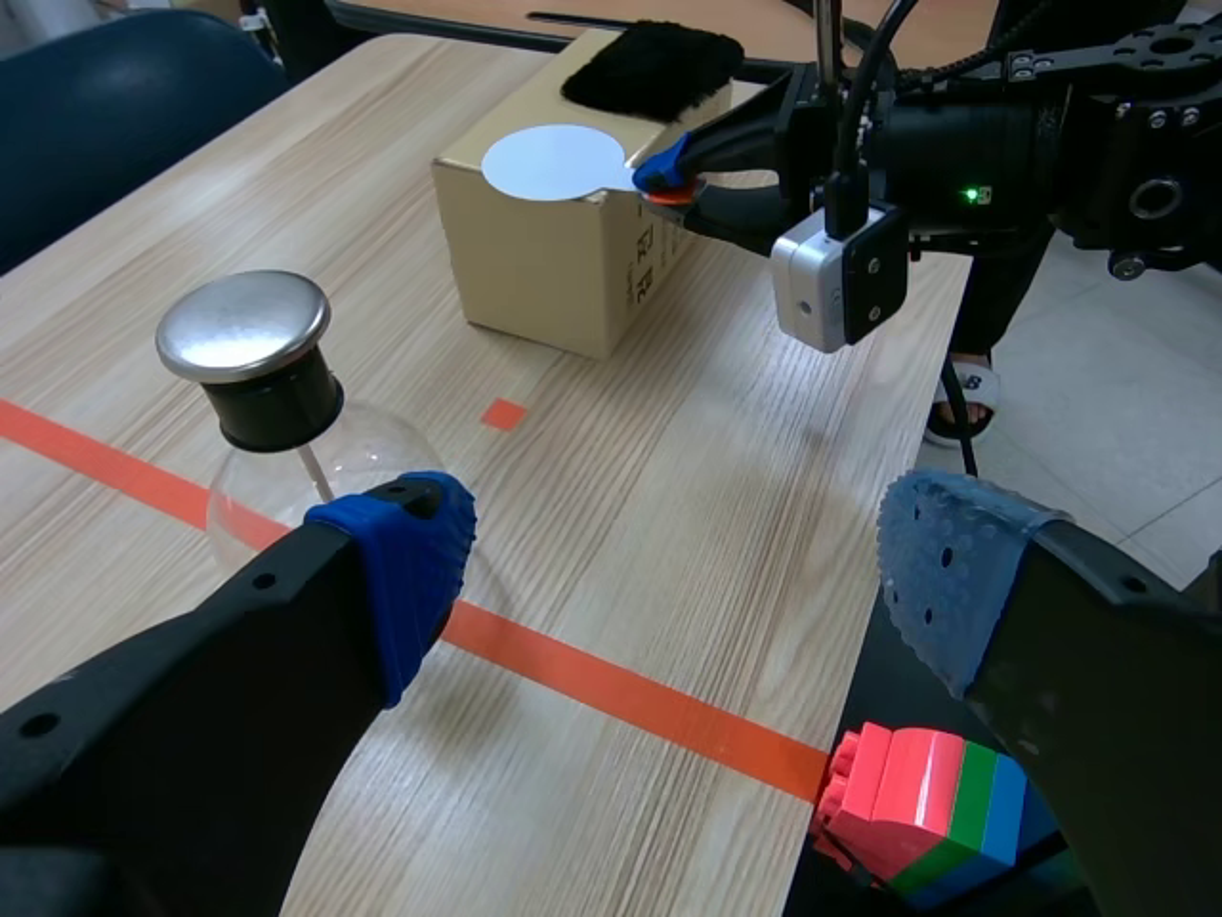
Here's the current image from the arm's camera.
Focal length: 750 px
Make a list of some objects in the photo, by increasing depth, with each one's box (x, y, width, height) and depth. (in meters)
1. glass jar: [157, 271, 286, 302], 0.215 m
2. colorful toy block: [811, 724, 216, 185], 0.226 m
3. cardboard box: [432, 31, 297, 326], 0.391 m
4. black fuzzy cloth: [561, 21, 184, 101], 0.408 m
5. dark blue chair: [0, 11, 288, 264], 0.586 m

